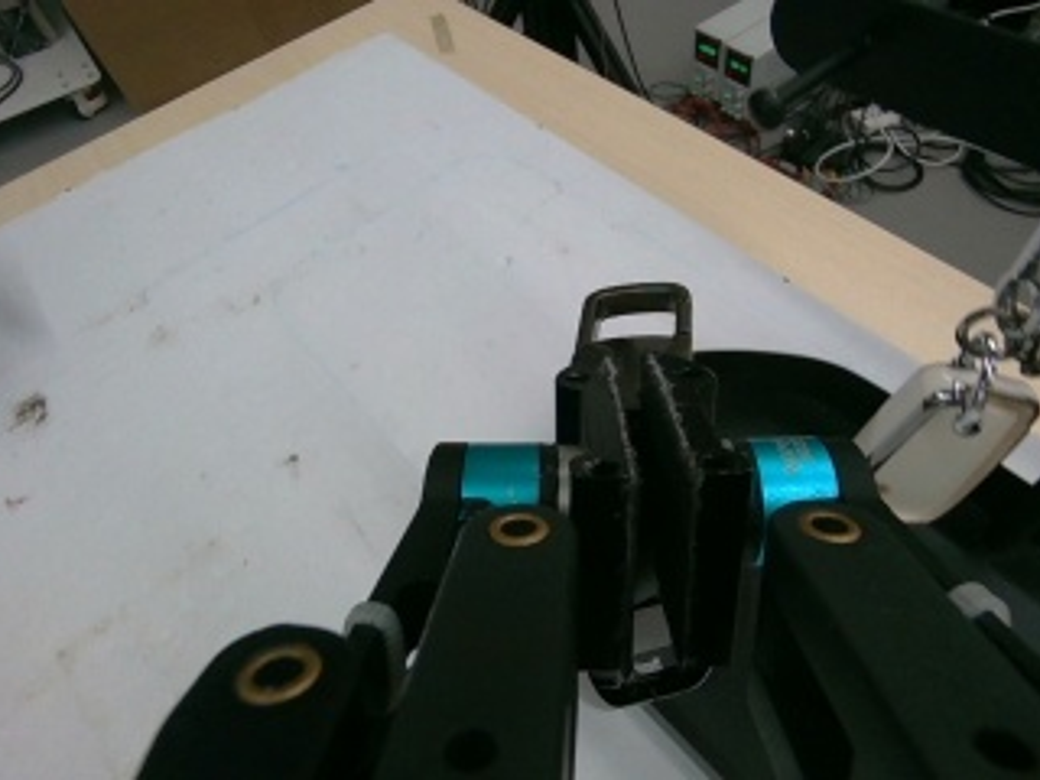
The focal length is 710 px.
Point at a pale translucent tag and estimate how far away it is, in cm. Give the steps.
Location: (950, 433)
Endpoints: (900, 386), (987, 474)
Size in pixels = sqrt((987 - 900)**2 + (474 - 386)**2) = 124 px
True size ~ 3.7 cm
Distance = focal length * true size / size in pixels = 710 * 3.7 / 124 = 21.2 cm
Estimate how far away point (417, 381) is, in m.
0.349
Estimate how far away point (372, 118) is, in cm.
48.9
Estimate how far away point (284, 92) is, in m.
0.521
